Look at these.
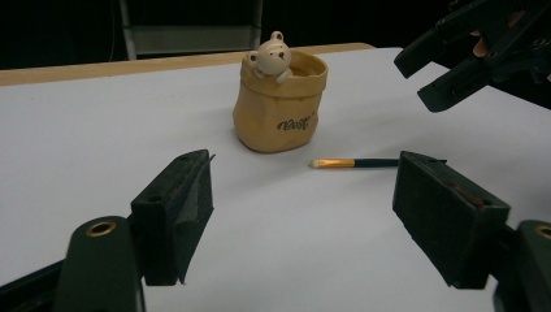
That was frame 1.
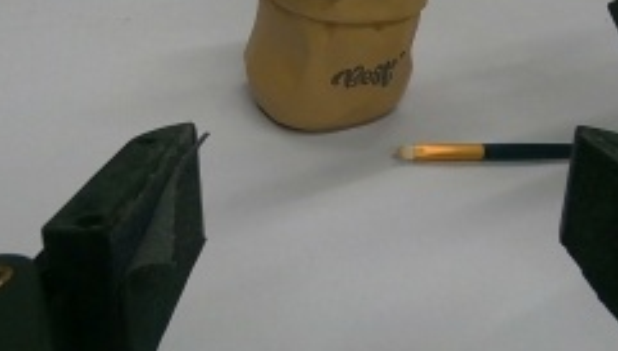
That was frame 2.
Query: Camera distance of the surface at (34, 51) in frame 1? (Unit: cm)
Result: 127.0 centimeters.
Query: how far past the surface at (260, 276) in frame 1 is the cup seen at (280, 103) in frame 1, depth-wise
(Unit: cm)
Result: 6.5 centimeters.
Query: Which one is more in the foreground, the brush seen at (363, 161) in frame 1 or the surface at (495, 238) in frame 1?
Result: The surface at (495, 238) in frame 1.
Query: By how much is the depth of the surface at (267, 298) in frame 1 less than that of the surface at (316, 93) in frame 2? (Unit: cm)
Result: 8.9 centimeters.
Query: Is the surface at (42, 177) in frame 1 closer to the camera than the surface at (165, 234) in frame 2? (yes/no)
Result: No.
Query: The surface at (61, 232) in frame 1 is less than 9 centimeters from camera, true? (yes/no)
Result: No.
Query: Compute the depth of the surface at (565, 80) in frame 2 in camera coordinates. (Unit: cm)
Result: 33.8 centimeters.
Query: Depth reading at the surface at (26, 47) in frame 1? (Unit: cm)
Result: 125.6 centimeters.
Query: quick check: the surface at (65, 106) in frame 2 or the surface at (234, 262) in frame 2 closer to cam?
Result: The surface at (234, 262) in frame 2.
